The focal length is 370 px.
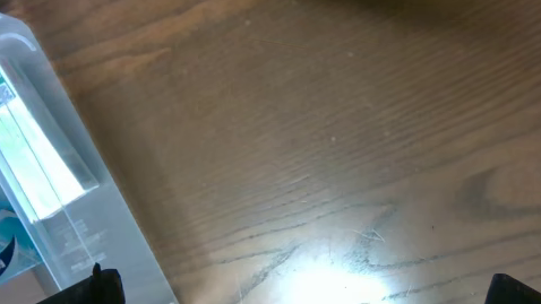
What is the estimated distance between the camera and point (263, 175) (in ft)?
0.952

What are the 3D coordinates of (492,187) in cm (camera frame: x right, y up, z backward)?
(16.5, -2.6, -25.7)

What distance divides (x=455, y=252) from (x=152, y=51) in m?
0.281

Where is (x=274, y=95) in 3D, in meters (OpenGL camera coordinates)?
(0.004, 0.043, -0.282)

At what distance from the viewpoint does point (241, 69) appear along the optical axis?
284 mm

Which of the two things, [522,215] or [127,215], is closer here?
[522,215]

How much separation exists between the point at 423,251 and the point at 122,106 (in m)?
0.264

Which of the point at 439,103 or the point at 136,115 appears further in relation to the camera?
the point at 136,115

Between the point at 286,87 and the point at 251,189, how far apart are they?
84 millimetres

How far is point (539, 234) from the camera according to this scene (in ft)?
0.832

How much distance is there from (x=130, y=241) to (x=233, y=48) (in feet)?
0.595

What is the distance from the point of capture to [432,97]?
25.9cm

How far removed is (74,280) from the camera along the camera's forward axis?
33.3 centimetres

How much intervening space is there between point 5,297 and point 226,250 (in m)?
0.217

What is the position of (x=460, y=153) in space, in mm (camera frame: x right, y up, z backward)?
(140, -1, -259)

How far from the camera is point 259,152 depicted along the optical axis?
289 mm

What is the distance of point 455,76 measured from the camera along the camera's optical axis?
10.02 inches

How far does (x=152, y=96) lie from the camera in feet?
0.986

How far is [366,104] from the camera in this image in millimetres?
269

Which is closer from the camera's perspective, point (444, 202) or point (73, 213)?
point (444, 202)

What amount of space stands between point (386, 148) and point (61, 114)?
0.837 ft
